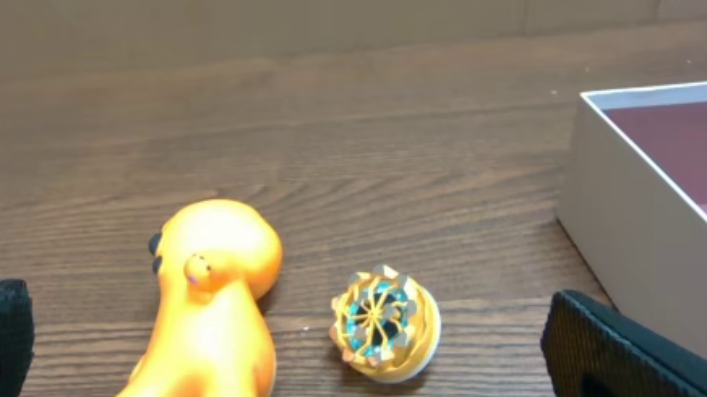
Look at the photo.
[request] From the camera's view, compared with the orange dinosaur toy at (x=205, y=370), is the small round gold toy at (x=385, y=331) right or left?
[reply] Right.
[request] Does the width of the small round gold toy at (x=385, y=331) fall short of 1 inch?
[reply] No.
